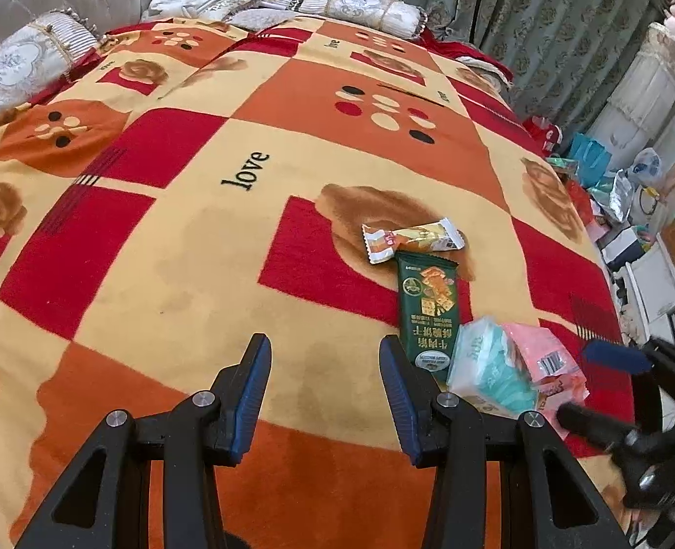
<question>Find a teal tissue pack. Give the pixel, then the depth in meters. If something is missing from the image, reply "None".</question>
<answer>x=490, y=368, 0.16 m</answer>
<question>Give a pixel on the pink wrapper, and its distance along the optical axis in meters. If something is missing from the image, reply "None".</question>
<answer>x=549, y=357, 0.16 m</answer>
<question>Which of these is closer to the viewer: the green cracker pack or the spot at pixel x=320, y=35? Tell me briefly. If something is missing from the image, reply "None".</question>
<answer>The green cracker pack sits closer.</answer>
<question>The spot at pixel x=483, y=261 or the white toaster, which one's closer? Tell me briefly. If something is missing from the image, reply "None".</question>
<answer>None</answer>
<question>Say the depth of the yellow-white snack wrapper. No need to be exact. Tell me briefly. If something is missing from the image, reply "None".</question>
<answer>0.22 m.</answer>
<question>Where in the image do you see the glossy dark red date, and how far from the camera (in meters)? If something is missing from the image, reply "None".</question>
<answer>None</answer>
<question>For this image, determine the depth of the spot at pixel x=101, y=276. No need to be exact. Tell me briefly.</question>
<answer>I'd estimate 0.16 m.</answer>
